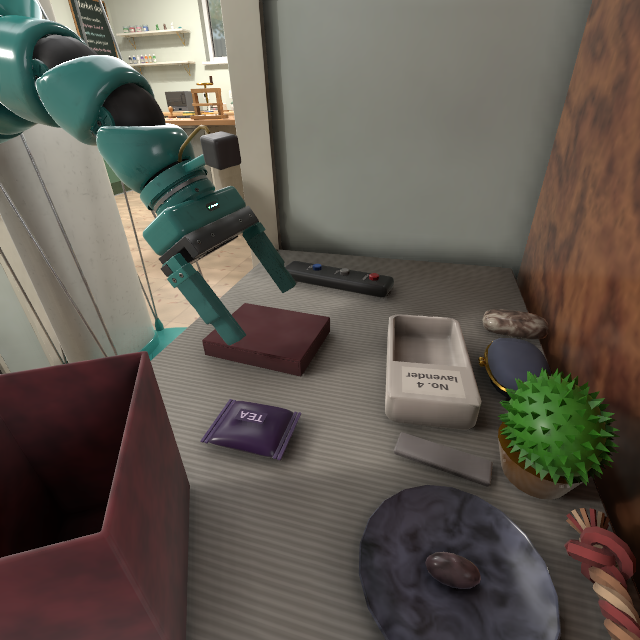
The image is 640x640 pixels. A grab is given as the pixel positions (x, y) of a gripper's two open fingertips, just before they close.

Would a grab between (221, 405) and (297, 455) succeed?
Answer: Yes

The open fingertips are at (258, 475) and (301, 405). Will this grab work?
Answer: Yes

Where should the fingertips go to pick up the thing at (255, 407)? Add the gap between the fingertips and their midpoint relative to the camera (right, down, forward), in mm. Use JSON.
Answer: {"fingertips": [[211, 415], [300, 447]], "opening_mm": 86, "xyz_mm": [-55, 91, 307]}

